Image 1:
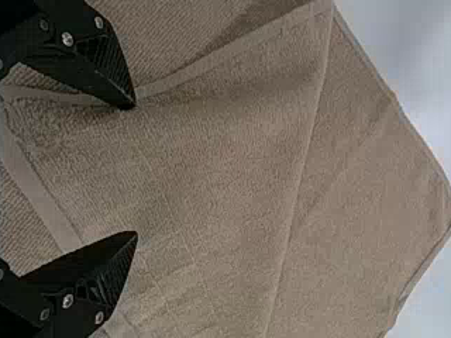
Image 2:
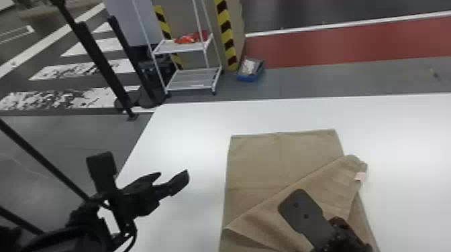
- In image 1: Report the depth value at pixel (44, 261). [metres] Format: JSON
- {"estimate_m": 0.204}
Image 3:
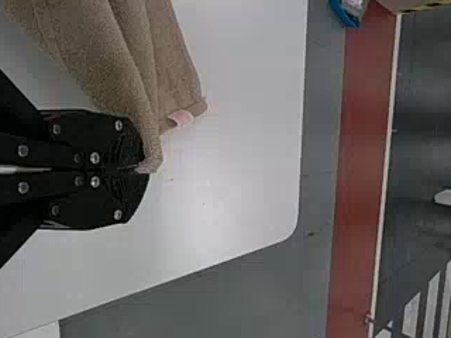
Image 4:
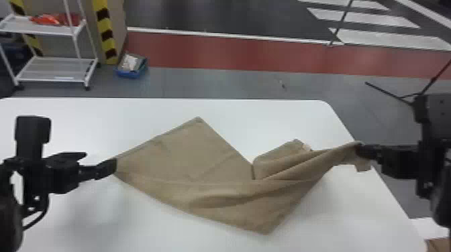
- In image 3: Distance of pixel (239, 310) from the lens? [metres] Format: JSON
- {"estimate_m": 1.657}
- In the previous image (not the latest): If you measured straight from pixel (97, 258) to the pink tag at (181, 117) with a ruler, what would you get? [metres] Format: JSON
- {"estimate_m": 0.184}
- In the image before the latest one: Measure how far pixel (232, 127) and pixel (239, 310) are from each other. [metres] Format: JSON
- {"estimate_m": 1.467}
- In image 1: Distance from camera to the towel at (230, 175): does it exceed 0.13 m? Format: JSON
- {"estimate": true}
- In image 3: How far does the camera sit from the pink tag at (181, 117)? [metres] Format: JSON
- {"estimate_m": 0.373}
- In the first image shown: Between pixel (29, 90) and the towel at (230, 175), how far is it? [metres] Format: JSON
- {"estimate_m": 0.133}
